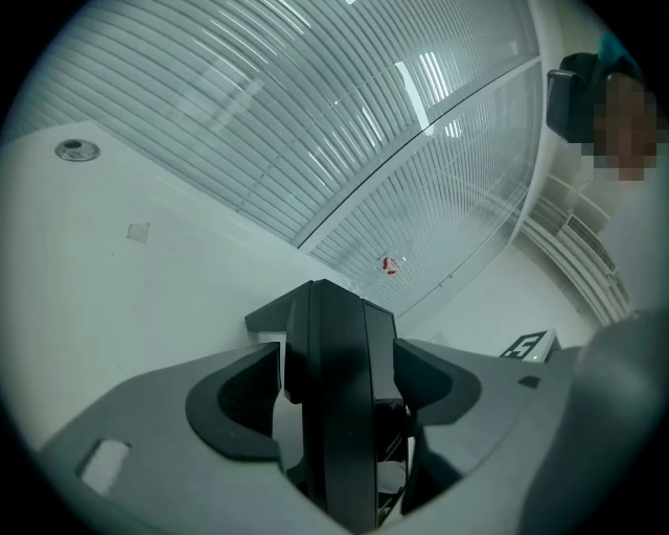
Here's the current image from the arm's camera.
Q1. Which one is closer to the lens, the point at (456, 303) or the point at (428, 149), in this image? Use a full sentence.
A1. In the depth comparison of the point at (456, 303) and the point at (428, 149), the closer one is the point at (428, 149).

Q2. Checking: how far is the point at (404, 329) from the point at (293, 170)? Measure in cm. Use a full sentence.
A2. distance from the point at (404, 329) to the point at (293, 170) is roughly 177.5 centimetres

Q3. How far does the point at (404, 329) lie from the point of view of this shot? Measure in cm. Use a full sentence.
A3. As far as I can tell, the point at (404, 329) is 158.0 centimetres from the camera.

